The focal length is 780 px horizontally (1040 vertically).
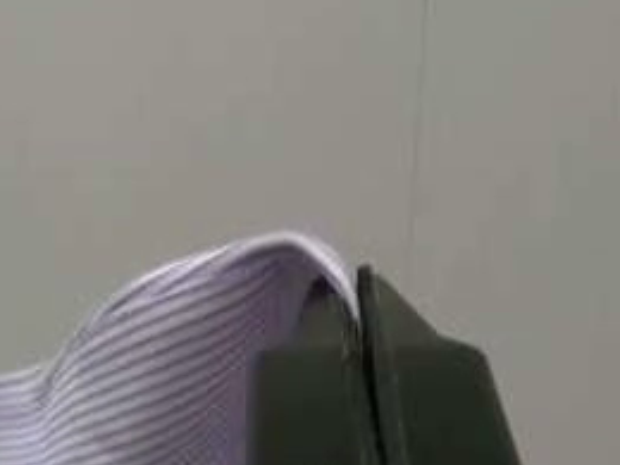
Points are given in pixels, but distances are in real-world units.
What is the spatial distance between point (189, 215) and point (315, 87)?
8.42 inches

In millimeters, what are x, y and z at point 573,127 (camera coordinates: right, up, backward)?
(229, 67, -697)

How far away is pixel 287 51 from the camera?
0.843 m

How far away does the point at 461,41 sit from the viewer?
2.433 feet

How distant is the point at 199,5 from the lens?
898 millimetres

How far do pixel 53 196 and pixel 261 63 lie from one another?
38.2cm

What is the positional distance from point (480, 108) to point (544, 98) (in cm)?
5.9

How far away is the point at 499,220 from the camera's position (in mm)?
741

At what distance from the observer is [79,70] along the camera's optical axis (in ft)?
3.321

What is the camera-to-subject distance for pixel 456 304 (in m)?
0.773

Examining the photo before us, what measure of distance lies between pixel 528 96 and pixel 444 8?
3.97 inches

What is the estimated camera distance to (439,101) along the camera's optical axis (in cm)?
76.0

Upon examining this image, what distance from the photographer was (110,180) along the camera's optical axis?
100.6 centimetres

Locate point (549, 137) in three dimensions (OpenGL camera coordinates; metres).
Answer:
(0.212, 0.062, -0.708)

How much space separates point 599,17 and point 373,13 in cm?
21.4

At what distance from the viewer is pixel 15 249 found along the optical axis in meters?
1.131

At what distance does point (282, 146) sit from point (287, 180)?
2.8 cm

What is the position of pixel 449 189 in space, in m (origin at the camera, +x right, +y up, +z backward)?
(0.133, 0.029, -0.763)
